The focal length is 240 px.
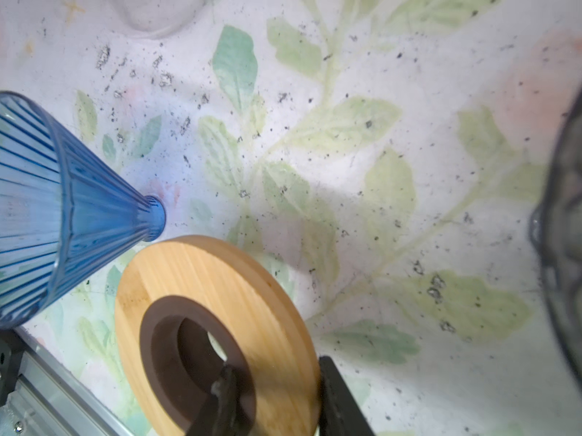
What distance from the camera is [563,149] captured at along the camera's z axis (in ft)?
0.360

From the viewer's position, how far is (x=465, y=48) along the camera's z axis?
4.80 inches

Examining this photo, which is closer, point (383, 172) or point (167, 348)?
point (167, 348)

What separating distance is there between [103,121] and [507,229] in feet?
0.886

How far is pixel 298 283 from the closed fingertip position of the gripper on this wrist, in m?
0.054

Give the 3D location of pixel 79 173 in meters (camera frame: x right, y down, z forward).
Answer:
(-0.087, -0.017, 0.096)

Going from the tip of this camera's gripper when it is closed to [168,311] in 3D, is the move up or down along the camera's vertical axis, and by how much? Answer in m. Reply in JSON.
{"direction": "up", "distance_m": 0.020}

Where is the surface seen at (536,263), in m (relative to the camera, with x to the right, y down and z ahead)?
(0.106, 0.019, 0.110)

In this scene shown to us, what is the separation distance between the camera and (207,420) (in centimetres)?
6.1

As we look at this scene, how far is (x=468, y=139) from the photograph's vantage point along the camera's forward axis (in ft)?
0.393

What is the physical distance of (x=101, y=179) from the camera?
113 millimetres

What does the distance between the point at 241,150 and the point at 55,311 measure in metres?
0.220

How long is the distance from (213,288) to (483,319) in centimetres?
12.2

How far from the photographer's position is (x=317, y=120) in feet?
0.463

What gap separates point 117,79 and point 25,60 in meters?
0.126

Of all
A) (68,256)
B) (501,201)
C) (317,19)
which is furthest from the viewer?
(317,19)

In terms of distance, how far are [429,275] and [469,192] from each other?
41mm

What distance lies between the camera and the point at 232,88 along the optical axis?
15.8 cm

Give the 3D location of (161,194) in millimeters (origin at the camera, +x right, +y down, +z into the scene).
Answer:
(-94, -16, 173)

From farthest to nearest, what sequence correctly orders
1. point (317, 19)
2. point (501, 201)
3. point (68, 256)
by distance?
1. point (317, 19)
2. point (501, 201)
3. point (68, 256)

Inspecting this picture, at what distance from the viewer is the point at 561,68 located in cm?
11.2

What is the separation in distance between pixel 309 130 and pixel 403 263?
0.275ft

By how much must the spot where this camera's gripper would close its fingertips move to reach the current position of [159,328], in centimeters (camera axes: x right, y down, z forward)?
(-5.0, -1.1, 0.7)

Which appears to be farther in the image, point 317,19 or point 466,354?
point 317,19

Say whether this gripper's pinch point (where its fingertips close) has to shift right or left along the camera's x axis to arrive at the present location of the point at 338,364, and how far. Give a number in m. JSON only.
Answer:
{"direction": "right", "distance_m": 0.032}

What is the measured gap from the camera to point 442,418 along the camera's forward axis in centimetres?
11.8

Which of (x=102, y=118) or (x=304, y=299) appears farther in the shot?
(x=102, y=118)
